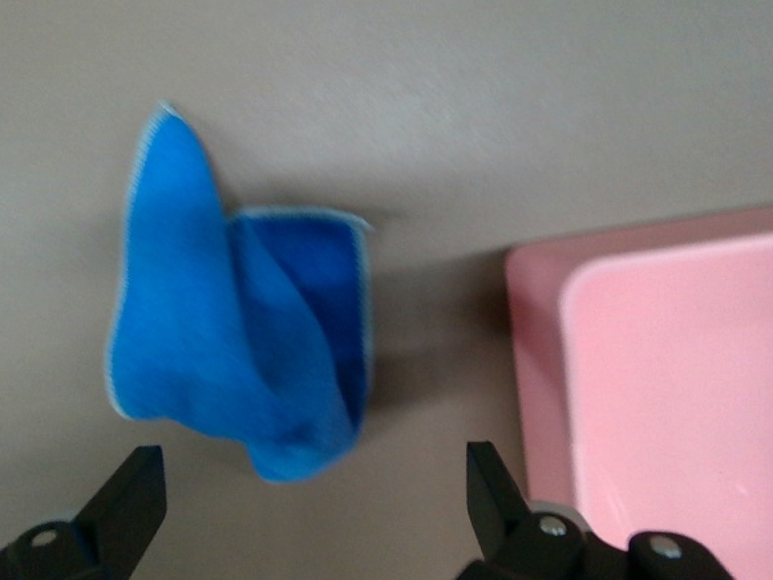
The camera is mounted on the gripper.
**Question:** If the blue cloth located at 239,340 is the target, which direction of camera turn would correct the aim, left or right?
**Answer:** Left

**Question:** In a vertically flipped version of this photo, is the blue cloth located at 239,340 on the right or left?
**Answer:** Left

